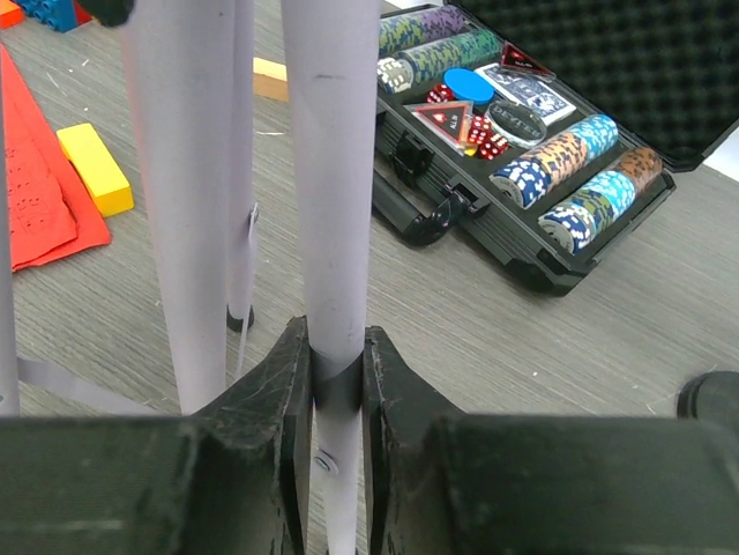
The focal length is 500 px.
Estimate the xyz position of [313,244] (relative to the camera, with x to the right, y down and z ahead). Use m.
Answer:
(-0.011, -0.006, 0.098)

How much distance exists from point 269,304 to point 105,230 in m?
0.131

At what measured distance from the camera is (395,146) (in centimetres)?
43.3

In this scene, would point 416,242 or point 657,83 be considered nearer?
point 416,242

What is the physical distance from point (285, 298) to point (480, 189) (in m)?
0.175

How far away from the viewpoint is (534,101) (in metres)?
0.489

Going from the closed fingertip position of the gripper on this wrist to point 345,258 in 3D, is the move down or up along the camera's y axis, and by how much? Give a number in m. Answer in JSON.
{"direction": "up", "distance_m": 0.021}

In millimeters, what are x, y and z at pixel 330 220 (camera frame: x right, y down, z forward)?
(-7, -11, 93)

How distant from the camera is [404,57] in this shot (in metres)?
0.460

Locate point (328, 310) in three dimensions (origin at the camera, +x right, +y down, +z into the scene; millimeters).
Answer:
(-9, 7, 109)

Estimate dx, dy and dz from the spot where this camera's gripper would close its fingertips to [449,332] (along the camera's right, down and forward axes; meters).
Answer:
(0.070, 0.025, 0.235)

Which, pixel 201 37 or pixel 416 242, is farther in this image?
pixel 416 242

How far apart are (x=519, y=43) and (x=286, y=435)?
0.586m

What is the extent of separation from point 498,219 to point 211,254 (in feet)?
1.012

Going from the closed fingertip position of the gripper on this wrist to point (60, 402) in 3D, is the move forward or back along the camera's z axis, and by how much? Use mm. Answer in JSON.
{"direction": "forward", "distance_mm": 135}

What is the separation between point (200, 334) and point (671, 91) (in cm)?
52.1

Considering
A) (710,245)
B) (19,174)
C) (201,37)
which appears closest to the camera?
(201,37)

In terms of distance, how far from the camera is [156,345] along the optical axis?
31.9cm

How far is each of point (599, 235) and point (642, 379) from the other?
120 millimetres

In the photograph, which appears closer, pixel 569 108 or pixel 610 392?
pixel 610 392

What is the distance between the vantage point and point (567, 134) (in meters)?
0.450

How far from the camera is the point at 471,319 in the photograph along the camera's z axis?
0.396 metres

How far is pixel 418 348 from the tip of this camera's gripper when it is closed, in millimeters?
226

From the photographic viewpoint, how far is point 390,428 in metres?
0.075

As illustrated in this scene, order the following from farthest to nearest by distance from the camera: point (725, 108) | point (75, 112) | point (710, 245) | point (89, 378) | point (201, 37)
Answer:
1. point (710, 245)
2. point (725, 108)
3. point (75, 112)
4. point (89, 378)
5. point (201, 37)

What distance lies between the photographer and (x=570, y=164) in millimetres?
433

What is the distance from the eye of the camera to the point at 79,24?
1.578 ft
